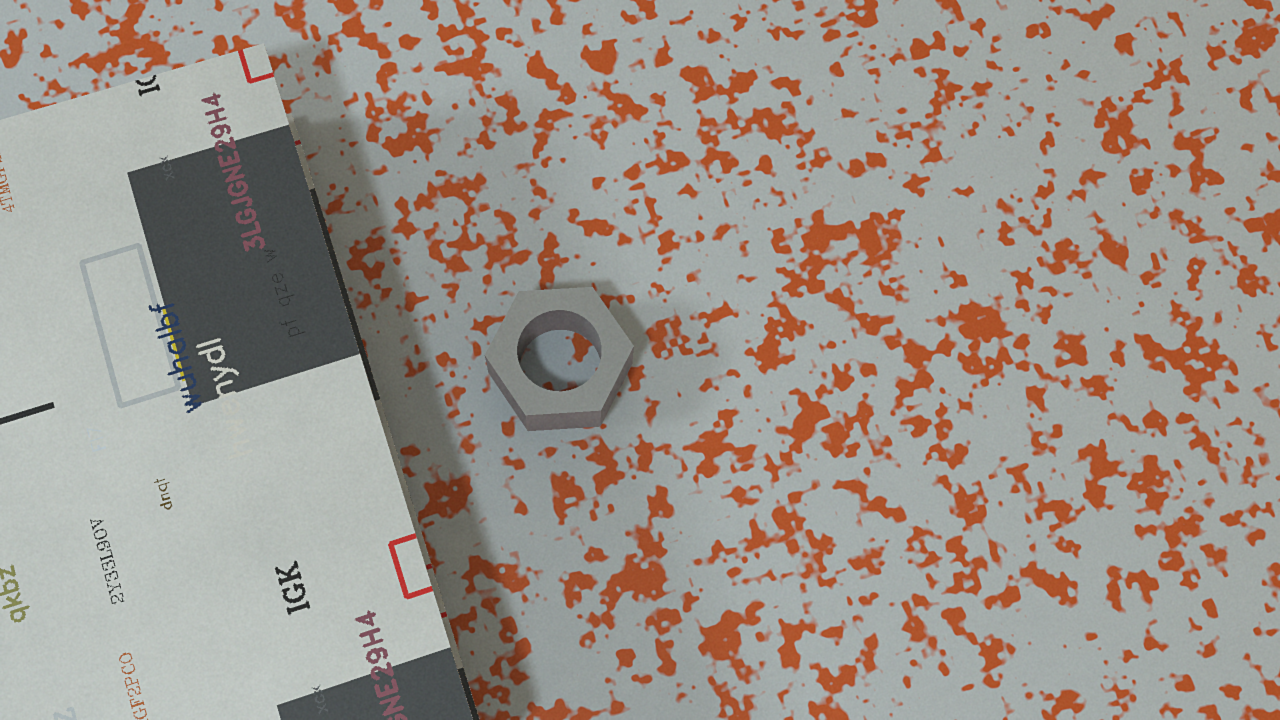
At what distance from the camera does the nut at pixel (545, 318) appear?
36.0 centimetres
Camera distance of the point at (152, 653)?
31.4 centimetres
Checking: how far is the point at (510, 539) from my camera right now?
35.7 centimetres
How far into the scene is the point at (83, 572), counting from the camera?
31.7 centimetres
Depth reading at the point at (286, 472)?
32.3 centimetres
